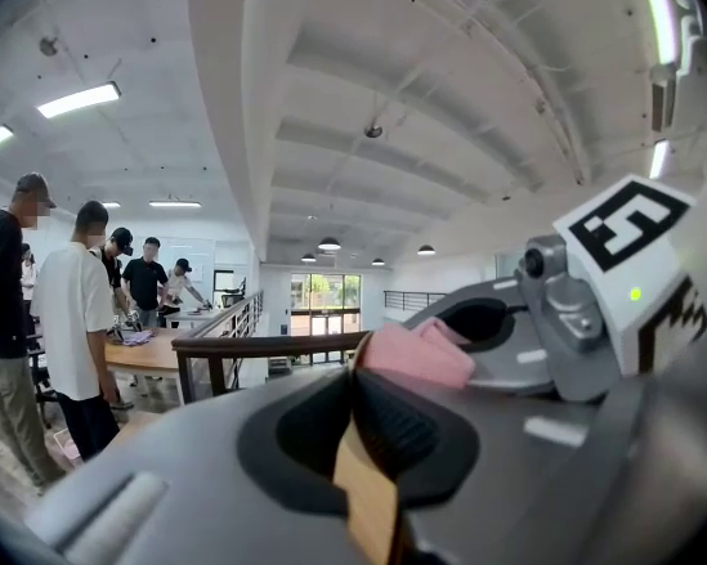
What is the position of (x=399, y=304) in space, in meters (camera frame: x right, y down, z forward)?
(1.977, 0.944, 8.189)

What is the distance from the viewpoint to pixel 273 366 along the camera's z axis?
7740 millimetres

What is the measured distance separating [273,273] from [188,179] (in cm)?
468.2

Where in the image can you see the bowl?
[366, 498]

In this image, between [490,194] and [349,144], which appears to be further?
[490,194]

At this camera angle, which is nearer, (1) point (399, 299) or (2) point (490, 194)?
(2) point (490, 194)

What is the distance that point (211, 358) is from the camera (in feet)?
2.233

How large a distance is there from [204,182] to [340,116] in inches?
146.83

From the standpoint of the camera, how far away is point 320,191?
4596 mm

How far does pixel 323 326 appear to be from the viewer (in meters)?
8.154

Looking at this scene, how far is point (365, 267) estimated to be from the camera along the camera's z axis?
8.182 metres

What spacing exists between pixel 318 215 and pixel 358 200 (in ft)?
5.315

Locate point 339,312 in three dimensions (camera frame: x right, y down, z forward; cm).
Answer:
(-59.9, 127.0, 823.4)

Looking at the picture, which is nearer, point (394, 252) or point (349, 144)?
point (349, 144)

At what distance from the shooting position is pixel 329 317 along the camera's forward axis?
8164 millimetres

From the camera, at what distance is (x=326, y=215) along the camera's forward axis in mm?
6111

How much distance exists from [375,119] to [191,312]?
3735 millimetres

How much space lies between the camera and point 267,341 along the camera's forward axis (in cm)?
78.8
